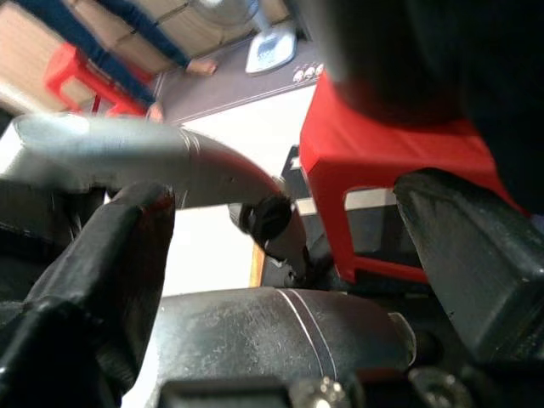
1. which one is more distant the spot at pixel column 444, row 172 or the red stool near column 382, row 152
Probably the red stool near column 382, row 152.
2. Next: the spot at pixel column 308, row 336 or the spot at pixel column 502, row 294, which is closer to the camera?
The spot at pixel column 502, row 294 is nearer the lens.
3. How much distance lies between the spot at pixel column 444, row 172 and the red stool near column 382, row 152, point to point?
It's about 31 cm.
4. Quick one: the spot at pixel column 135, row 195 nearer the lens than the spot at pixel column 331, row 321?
yes
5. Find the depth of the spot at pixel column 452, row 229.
8 cm, roughly.
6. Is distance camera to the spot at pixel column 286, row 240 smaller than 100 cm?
yes
